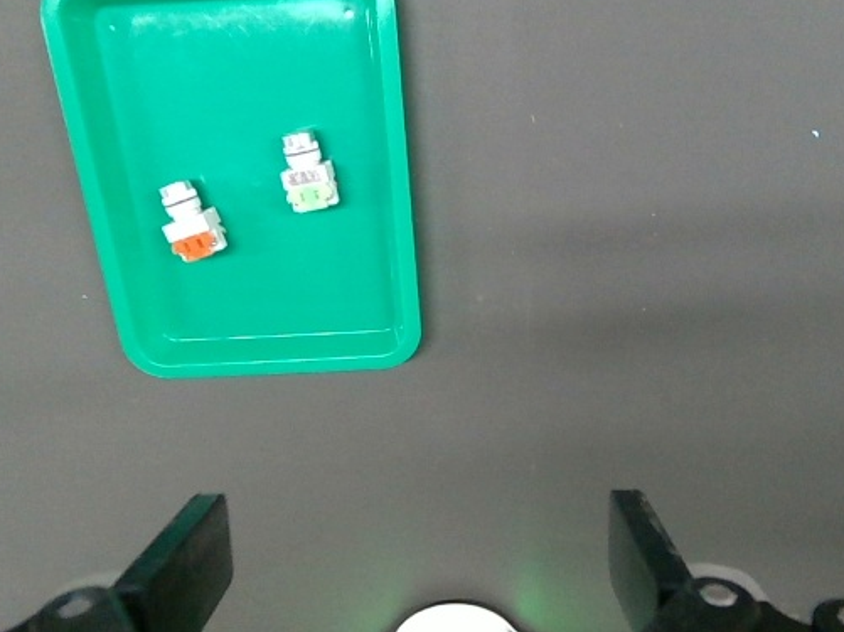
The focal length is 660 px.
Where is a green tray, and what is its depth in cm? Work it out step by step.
Location: (186, 63)
Endpoints: (80, 180), (406, 154)
Apparent size = sqrt((406 - 80)^2 + (180 - 154)^2) = 327 px
True size ≈ 26.3 cm
Distance = focal length * true size / apparent size = 660 * 26.3 / 327 = 53.1 cm
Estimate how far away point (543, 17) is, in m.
0.506
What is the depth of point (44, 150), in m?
0.539
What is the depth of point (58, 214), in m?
0.558
